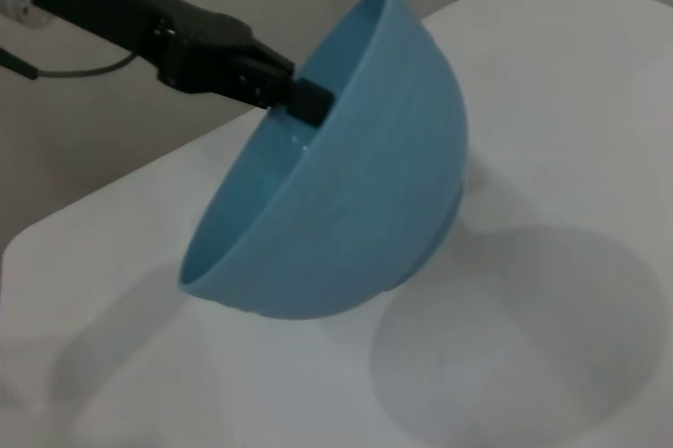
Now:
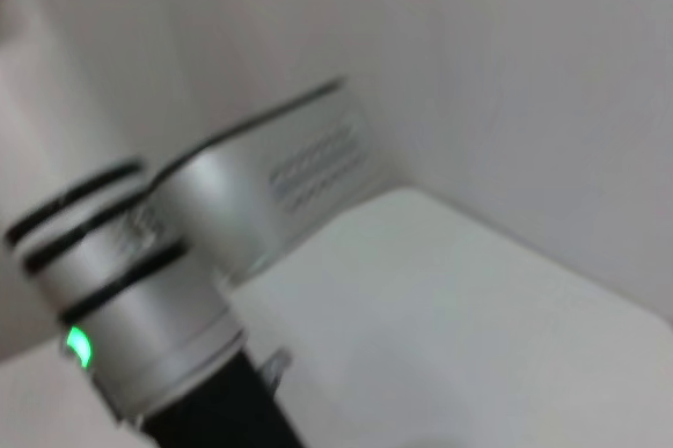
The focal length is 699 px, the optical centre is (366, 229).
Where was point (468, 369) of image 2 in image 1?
[623, 189]
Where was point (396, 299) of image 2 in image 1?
[525, 110]
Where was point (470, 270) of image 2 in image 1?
[620, 66]
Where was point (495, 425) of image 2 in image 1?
[662, 256]
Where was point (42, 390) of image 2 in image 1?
[141, 235]
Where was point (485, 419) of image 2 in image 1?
[649, 249]
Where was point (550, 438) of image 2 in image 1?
out of view
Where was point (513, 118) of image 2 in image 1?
out of view
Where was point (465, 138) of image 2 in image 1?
out of view
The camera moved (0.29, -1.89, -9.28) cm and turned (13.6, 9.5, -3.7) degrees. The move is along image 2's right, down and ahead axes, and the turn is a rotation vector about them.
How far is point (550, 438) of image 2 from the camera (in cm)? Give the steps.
Same point in image 1: out of view, so can't triangulate
Depth: about 44.7 cm
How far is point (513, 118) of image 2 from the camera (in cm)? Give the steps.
Same point in image 1: out of view, so can't triangulate
Depth: about 60.0 cm
